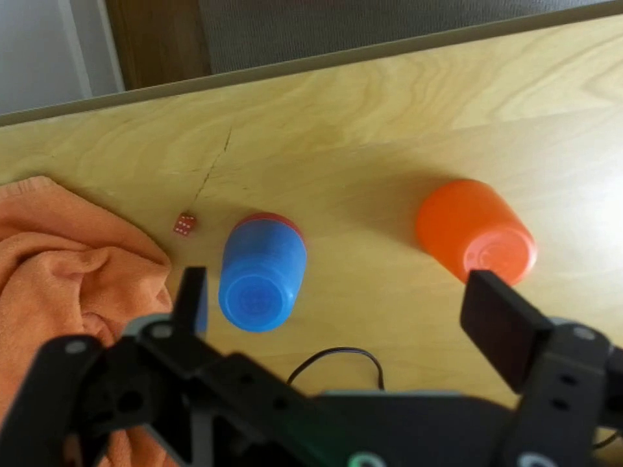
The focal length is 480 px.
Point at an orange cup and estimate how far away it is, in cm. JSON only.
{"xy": [476, 231], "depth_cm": 33.4}
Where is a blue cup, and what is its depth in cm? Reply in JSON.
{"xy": [263, 273], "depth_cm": 34.6}
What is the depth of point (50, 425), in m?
0.084
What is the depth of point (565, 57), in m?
0.363
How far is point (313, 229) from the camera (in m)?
0.435
